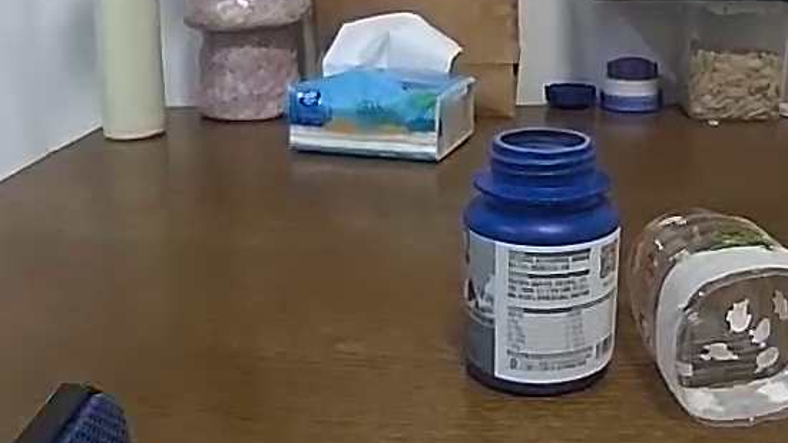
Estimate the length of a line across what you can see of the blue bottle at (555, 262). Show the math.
Actual size ≈ 6.0 cm
Endpoints: (463, 262), (619, 262)
Size in the image = 619 - 463 = 156 px
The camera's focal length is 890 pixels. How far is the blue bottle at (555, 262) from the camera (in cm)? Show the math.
Distance from the camera = focal length · actual size / size in the image = 890 · 6.0 / 156 = 34.2 cm
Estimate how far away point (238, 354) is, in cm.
37.0
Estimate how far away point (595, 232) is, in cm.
33.1
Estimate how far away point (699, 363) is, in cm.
33.2
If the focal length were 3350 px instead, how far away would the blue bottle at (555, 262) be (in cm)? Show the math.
Distance from the camera = focal length · actual size / size in the image = 3350 · 6.0 / 156 = 128.8 cm
